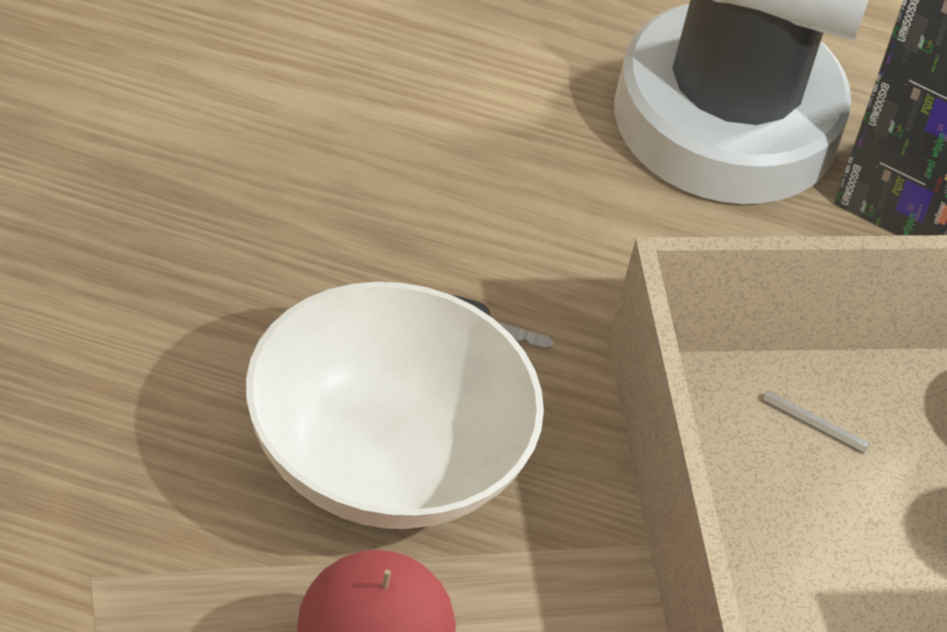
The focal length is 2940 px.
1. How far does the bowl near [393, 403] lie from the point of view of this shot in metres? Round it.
1.3
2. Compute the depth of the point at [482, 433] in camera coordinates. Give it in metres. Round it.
1.3
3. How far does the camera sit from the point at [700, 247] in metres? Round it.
1.3
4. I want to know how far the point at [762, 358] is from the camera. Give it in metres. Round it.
1.4
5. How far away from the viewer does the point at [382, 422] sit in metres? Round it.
1.3
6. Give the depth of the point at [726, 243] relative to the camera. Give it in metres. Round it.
1.3
